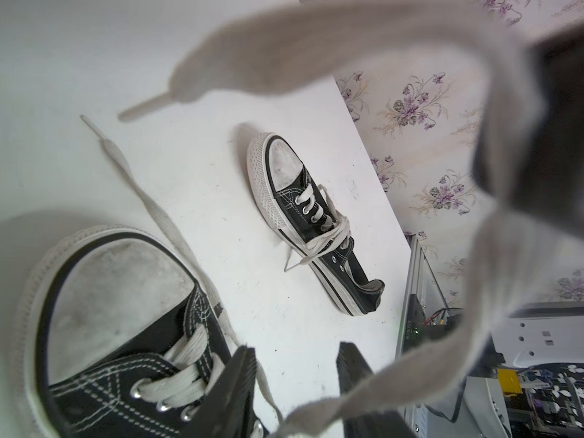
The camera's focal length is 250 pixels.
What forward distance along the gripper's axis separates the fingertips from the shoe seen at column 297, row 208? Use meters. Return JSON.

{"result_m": 0.174}

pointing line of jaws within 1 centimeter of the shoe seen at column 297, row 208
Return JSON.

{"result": false}

